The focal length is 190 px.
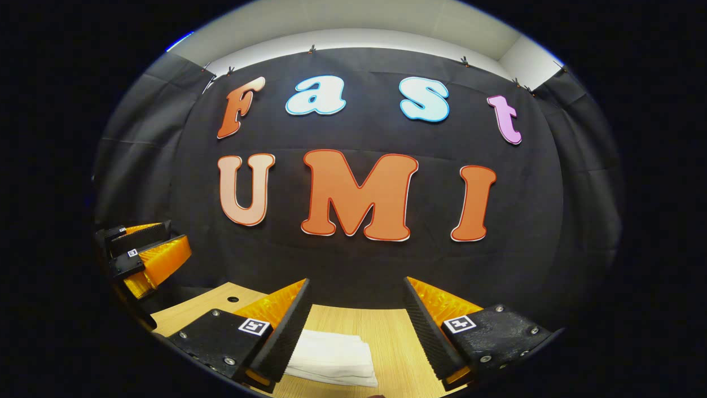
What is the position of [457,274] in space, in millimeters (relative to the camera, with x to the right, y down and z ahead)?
(399, 325, 559)

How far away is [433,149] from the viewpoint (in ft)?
1.767

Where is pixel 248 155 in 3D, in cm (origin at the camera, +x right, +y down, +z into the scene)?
(-38.6, -18.3, 57.2)

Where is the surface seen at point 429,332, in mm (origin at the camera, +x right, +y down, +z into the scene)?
(40, 80, 64)

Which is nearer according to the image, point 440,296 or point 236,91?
point 440,296

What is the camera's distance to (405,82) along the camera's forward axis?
55.4 centimetres

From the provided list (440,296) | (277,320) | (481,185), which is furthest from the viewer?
(481,185)

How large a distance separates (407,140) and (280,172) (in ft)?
1.420

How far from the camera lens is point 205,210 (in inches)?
22.59

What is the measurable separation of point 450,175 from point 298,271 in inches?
25.49

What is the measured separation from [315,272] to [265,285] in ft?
0.824

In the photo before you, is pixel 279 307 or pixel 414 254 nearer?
pixel 279 307

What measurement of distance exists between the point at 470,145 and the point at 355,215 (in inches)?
19.86

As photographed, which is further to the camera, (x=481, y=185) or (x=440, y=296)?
(x=481, y=185)

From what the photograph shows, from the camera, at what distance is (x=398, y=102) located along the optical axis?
0.557 metres

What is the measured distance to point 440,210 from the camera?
538 millimetres

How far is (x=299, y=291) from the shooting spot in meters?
0.120

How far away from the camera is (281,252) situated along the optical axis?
1.895 ft

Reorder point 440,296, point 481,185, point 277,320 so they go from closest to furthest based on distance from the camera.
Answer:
point 277,320, point 440,296, point 481,185

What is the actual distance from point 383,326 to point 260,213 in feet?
2.144

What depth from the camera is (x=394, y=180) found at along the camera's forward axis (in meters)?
0.537

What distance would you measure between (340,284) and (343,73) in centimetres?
92.3

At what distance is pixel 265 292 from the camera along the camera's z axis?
24.03 inches
